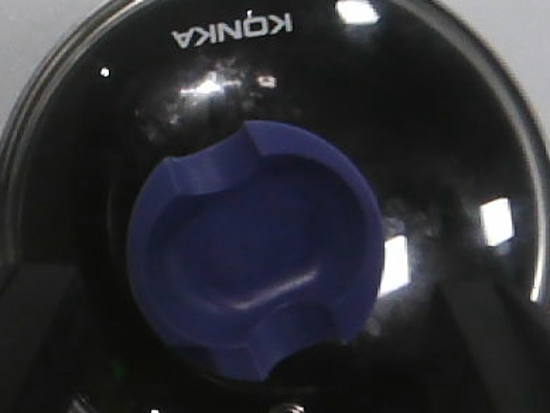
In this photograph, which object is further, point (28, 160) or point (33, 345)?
point (28, 160)

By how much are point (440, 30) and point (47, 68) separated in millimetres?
117

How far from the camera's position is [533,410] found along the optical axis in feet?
0.290

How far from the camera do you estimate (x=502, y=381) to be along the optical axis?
0.308ft

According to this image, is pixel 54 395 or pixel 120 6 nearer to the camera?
pixel 54 395

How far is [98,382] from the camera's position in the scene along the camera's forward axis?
8.25 inches

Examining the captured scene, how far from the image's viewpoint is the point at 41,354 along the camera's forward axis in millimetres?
94

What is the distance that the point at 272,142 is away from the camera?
0.156 meters

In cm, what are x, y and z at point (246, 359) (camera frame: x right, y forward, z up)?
(-0.6, 15.9, -3.4)

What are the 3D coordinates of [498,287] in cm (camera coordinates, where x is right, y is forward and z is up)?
(3.5, 11.3, -1.3)

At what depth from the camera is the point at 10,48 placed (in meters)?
0.302

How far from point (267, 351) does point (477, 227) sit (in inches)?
2.90

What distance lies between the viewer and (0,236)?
0.210 metres

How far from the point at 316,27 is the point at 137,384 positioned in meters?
0.115

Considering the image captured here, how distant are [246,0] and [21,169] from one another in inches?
3.32

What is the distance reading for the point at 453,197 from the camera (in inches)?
7.76

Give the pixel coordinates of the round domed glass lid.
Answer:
[275, 64]
